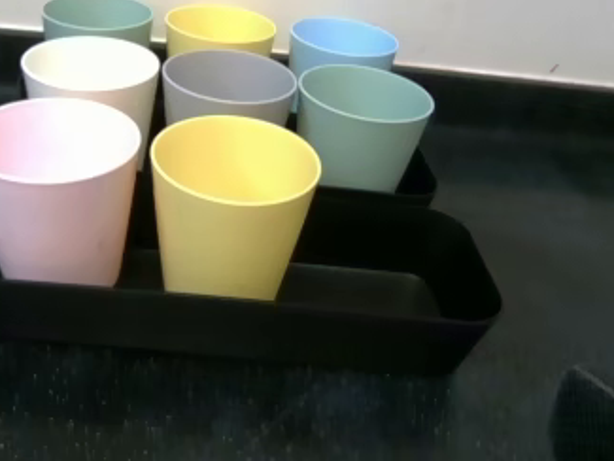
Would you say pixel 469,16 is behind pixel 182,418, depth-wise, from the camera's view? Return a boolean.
True
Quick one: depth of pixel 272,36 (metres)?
0.426 meters
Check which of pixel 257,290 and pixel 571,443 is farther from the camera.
Pixel 257,290
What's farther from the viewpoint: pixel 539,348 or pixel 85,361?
Pixel 539,348
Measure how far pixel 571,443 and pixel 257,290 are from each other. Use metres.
0.193 meters
